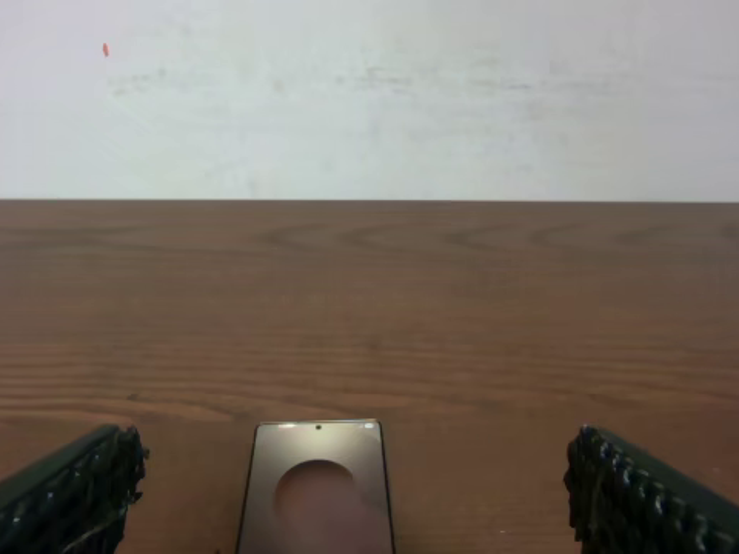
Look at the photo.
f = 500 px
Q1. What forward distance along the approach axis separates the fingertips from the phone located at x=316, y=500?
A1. 11.7 cm.

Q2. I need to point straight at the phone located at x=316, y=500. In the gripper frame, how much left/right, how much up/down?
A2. 2.1 cm to the left, then 15.4 cm down.

